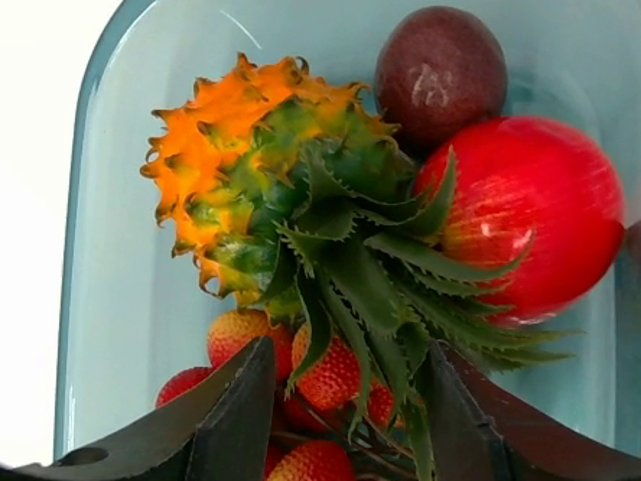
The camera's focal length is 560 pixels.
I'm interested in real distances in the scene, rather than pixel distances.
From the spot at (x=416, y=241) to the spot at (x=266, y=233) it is 5.1 cm.
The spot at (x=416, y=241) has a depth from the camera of 17.8 cm.
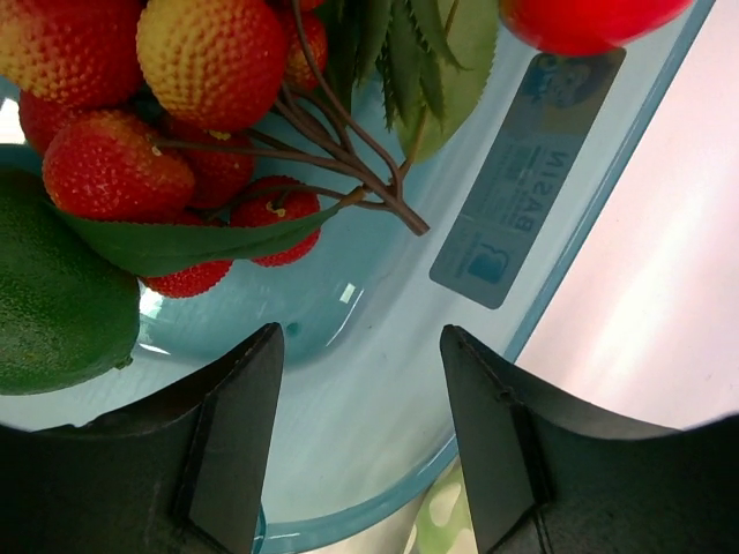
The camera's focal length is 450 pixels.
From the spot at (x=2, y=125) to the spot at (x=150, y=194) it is 7.3 cm.
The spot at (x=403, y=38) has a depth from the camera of 16.2 cm.
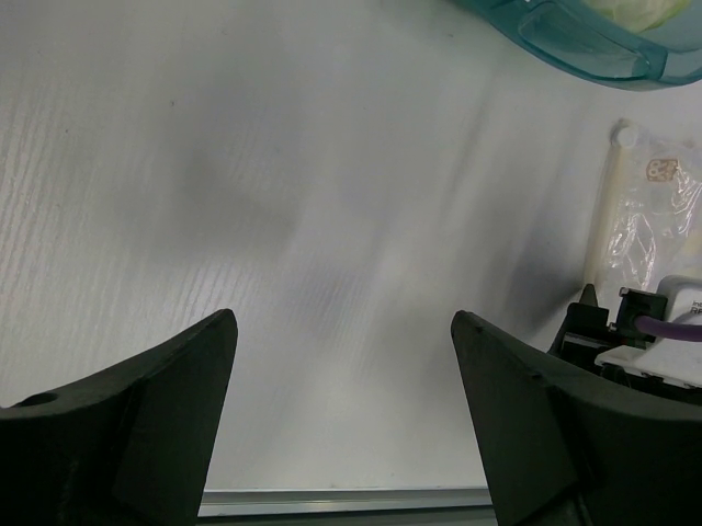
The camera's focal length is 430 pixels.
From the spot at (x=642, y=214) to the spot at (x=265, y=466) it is 36.9 cm.
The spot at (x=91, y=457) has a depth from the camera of 6.6 cm.
